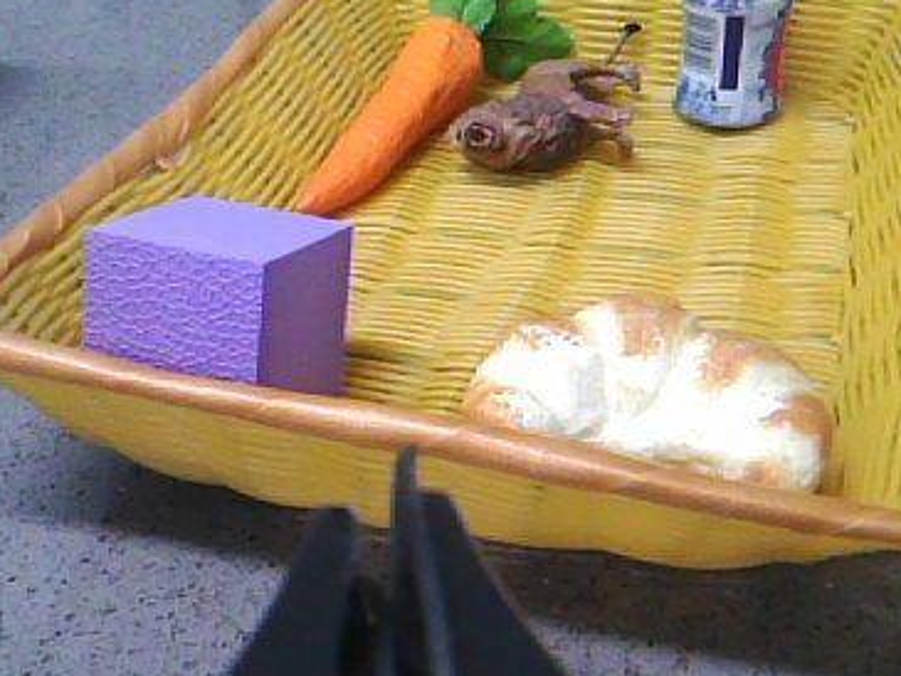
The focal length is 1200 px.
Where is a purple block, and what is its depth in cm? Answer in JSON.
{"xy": [203, 284], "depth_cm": 33.7}
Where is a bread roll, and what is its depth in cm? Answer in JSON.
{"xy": [647, 383], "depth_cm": 32.9}
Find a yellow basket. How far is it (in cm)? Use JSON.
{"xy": [840, 230], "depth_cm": 47.7}
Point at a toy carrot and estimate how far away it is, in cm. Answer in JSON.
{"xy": [477, 30], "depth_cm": 57.3}
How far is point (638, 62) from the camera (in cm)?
59.4
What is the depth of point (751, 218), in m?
0.49
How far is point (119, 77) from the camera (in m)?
0.68
